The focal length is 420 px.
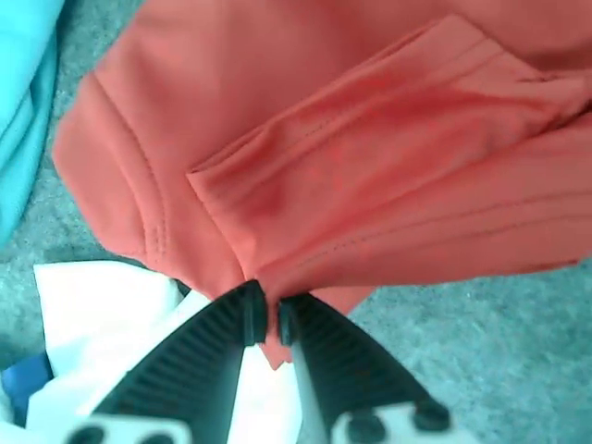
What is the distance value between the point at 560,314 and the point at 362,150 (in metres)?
0.102

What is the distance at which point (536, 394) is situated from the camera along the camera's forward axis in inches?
6.59

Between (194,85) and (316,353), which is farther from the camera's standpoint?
(194,85)

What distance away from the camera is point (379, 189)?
0.131 meters

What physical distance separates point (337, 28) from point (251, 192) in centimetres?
6.0

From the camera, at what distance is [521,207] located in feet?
0.418

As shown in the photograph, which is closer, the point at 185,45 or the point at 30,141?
the point at 185,45

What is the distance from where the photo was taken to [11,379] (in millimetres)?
173

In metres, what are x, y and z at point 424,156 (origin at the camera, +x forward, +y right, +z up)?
(0.130, 0.040, 0.021)

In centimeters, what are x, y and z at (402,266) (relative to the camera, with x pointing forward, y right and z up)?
(13.0, 3.4, -1.3)

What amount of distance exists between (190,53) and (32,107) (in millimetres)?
73

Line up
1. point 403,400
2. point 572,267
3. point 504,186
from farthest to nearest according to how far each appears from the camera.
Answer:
point 572,267 > point 504,186 > point 403,400

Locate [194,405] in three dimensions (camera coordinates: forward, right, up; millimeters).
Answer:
(83, -20, -36)

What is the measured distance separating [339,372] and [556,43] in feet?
0.393

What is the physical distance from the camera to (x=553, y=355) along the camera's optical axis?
163mm

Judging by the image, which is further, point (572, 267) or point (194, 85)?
point (572, 267)

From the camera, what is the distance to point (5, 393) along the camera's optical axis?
17.2cm

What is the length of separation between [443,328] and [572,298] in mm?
48

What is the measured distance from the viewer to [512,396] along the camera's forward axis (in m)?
0.169

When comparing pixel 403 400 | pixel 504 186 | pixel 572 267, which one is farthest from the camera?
pixel 572 267

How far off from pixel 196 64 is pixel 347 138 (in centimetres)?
5.4

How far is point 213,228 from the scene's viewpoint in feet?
0.467

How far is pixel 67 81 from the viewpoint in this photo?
169mm
